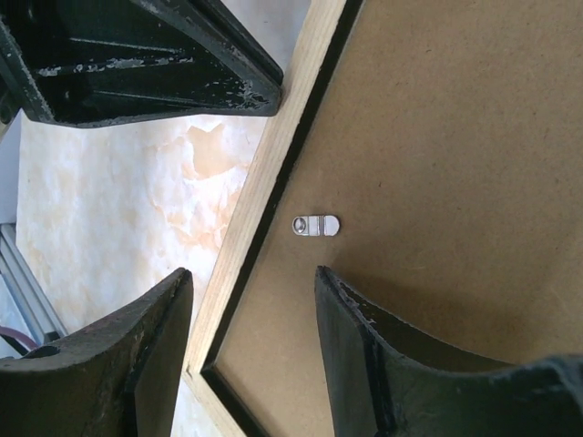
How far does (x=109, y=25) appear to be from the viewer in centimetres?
11.0

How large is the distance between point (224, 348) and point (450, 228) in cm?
12.4

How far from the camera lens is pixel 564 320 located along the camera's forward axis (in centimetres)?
10.5

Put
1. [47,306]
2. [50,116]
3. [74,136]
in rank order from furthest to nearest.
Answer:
1. [47,306]
2. [74,136]
3. [50,116]

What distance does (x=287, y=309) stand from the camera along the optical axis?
167 mm

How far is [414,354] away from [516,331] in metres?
0.054

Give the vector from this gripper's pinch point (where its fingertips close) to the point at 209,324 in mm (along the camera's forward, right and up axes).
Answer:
(43, -26, -31)

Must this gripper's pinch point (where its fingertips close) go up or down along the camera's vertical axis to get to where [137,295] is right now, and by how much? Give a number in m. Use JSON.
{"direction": "down", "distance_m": 0.033}

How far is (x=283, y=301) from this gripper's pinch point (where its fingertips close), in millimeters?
27

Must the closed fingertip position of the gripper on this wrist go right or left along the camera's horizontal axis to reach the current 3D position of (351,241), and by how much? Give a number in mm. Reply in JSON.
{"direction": "right", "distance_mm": 36}

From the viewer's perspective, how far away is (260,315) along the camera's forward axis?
178 mm

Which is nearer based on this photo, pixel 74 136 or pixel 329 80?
pixel 329 80

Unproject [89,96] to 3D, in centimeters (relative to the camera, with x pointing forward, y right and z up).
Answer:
(13.1, -7.0, 4.2)

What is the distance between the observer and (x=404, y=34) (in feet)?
0.413

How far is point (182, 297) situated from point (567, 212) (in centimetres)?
10.9

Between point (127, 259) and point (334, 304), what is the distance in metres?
0.210

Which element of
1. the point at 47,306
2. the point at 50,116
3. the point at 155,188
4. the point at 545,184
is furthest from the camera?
the point at 47,306

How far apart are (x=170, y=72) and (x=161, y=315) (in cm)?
7.7

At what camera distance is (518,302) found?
111 mm

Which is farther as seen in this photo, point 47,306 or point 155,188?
point 47,306

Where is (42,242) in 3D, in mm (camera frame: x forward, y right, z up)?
(399, -265, -26)

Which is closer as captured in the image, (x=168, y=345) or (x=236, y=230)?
(x=168, y=345)

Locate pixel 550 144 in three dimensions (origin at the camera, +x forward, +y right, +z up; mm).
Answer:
(104, 66, 19)

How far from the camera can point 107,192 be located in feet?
0.948

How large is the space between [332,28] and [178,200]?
13.6cm

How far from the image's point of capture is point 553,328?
0.349 feet

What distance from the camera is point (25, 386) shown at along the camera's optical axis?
41 mm
